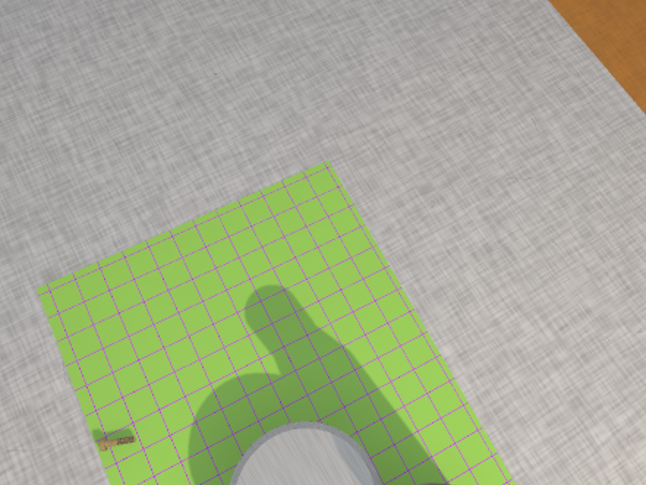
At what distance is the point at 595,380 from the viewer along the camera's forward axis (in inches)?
15.15

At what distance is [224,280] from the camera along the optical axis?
395 millimetres

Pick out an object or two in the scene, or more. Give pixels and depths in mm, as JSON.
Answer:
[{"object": "can", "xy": [305, 471], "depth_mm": 324}, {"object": "bolt", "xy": [113, 443], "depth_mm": 352}]

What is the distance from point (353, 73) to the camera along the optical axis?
0.458m

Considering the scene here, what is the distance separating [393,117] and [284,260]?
13.9 centimetres

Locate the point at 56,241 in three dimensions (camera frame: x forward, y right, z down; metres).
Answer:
(0.400, -0.179, -0.001)

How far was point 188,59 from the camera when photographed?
1.493 feet

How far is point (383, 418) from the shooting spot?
370mm

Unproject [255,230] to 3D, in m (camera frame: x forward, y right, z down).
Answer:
(0.409, -0.046, -0.008)

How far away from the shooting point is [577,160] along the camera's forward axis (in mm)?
441

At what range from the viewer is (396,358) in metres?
0.383

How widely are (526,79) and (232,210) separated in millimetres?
252

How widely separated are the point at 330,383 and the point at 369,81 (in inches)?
9.06

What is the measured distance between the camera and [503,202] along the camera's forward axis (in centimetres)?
42.6

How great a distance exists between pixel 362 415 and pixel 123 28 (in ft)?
1.115
